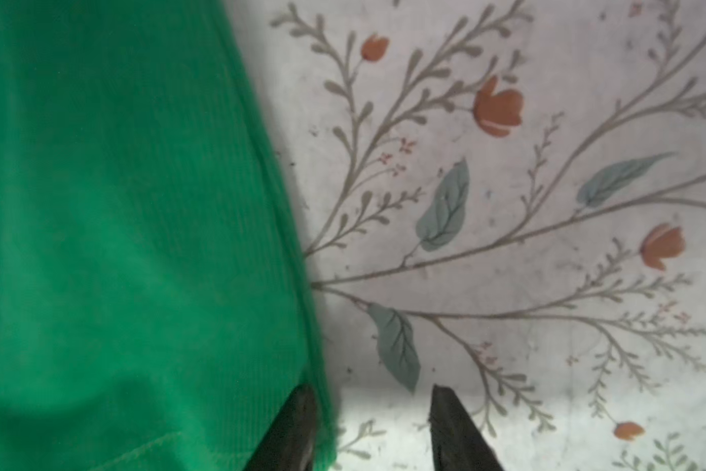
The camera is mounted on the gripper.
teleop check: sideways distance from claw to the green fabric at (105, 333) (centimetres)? left by 7.1 cm
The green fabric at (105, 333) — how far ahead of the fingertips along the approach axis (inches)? 0.3 in
